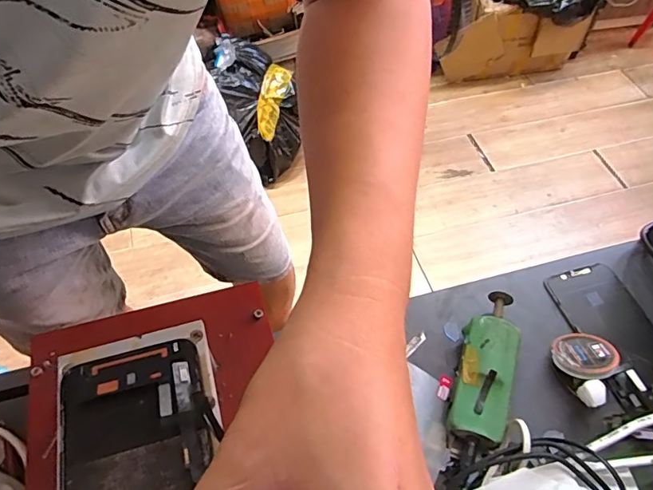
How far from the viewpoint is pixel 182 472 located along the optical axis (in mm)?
228

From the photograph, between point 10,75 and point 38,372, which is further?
point 38,372

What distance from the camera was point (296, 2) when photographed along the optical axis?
5.218 ft

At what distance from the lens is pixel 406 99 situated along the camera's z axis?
0.265m

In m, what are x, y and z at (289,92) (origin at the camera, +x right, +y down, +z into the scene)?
(-0.118, -0.477, 1.486)

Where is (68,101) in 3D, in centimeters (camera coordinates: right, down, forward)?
(-16.2, -9.0, 29.5)

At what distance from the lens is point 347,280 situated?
8.13 inches

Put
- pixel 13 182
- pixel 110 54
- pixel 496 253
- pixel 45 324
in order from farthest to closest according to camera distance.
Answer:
pixel 496 253, pixel 45 324, pixel 13 182, pixel 110 54

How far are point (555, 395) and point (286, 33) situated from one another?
1507 mm

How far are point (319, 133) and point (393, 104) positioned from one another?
4.7cm

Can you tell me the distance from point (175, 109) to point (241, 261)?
0.283 metres

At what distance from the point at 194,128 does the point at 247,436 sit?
422 millimetres

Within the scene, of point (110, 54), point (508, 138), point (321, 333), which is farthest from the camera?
point (508, 138)

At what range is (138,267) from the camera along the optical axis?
1359 mm

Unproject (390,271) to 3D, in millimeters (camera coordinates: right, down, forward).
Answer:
(29, 12, 217)

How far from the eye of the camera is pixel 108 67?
0.283m

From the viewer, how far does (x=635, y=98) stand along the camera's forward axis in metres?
1.811

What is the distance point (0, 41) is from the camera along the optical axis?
24.0 centimetres

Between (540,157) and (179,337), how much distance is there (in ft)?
5.420

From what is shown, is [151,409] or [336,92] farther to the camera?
[336,92]

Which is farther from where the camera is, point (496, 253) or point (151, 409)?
point (496, 253)

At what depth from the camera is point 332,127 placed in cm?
26.7

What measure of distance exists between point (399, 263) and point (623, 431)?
9.23 inches
